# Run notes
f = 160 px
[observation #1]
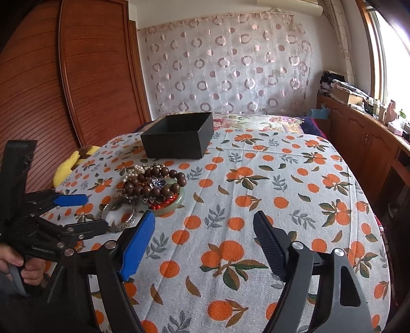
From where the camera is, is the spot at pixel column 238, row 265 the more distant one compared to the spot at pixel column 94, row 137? nope
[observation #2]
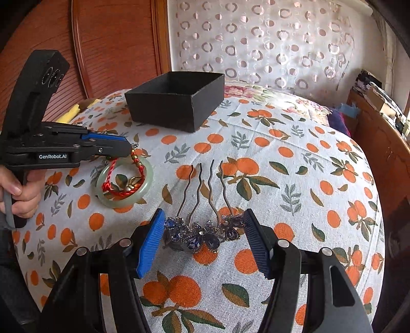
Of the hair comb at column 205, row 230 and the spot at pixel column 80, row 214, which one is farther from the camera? I'd go with the spot at pixel column 80, row 214.
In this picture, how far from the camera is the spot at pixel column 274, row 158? I'd estimate 17.7cm.
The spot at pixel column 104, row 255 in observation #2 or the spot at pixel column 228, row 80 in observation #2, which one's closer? Closer: the spot at pixel column 104, row 255 in observation #2
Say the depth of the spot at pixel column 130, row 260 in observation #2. It's about 6.3cm away.
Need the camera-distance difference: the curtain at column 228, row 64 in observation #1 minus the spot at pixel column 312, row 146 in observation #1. by 137.5cm
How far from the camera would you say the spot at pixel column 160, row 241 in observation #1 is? Around 16.7cm.
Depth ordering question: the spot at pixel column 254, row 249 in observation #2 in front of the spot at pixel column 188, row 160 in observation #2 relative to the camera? yep
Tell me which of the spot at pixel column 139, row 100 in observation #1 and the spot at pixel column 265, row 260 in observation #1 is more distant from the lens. That would be the spot at pixel column 139, row 100 in observation #1.
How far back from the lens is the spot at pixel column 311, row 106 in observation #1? Estimated at 165.1cm.
